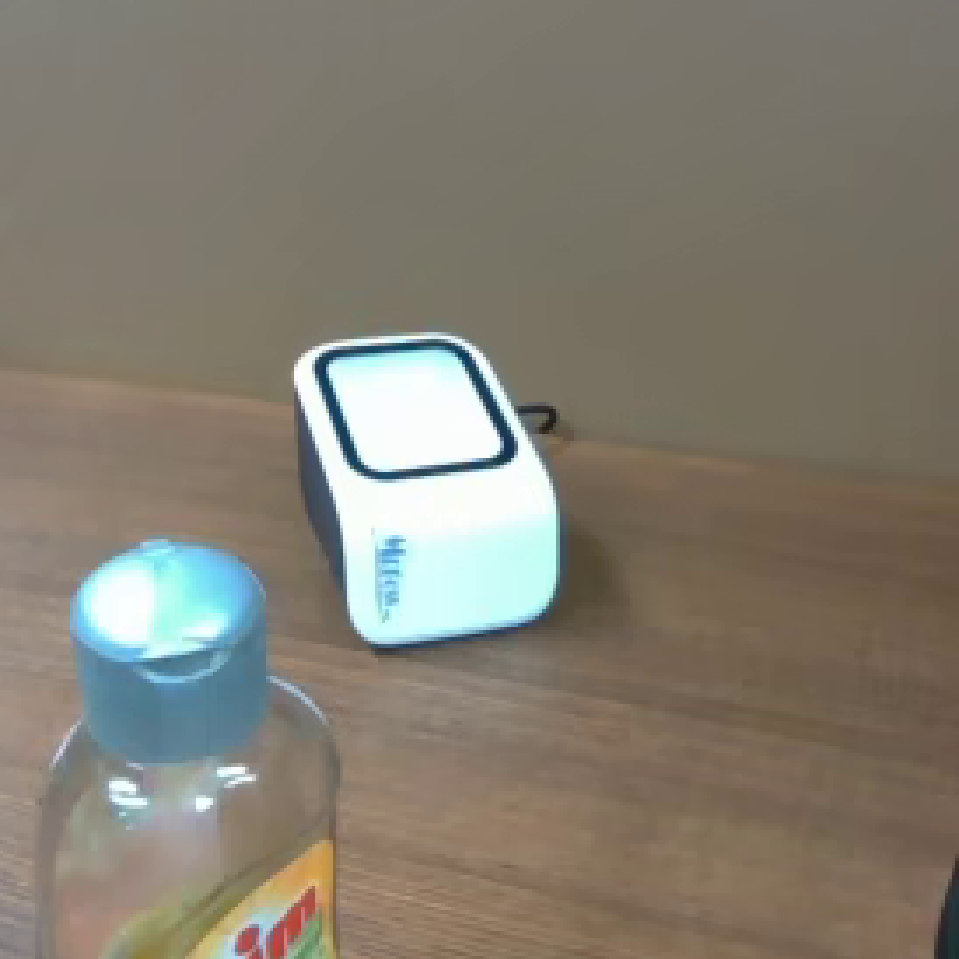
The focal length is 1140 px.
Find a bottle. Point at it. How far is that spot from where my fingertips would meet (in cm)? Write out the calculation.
Where the fingertips would meet: pixel (391, 887), depth ≈ 9.5 cm
Bottle: pixel (183, 876), depth ≈ 18.6 cm
Ahead = object depth - fingertip depth = 18.6 - 9.5 = 9.1 cm
Right of the fingertips ≈ -3.4 cm
Down from the fingertips ≈ 3.2 cm
Distance = sqrt(ahead^2 + right^2 + down^2) = sqrt(9.1^2 + (-3.4)^2 + 3.2^2) = 10.2 cm
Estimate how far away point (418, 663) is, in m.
0.44
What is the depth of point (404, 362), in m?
0.50
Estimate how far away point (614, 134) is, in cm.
56.3
